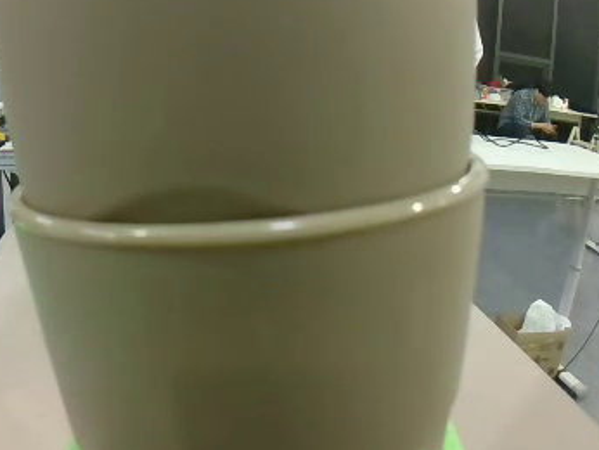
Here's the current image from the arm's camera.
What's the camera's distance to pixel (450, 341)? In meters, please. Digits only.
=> 0.084
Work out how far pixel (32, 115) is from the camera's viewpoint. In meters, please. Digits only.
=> 0.067
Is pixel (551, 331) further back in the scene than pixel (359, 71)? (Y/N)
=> Y
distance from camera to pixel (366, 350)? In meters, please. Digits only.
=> 0.073
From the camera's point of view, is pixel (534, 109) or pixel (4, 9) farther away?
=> pixel (534, 109)
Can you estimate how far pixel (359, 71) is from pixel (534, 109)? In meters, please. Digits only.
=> 7.413
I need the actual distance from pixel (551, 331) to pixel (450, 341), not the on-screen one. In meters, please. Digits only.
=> 2.512
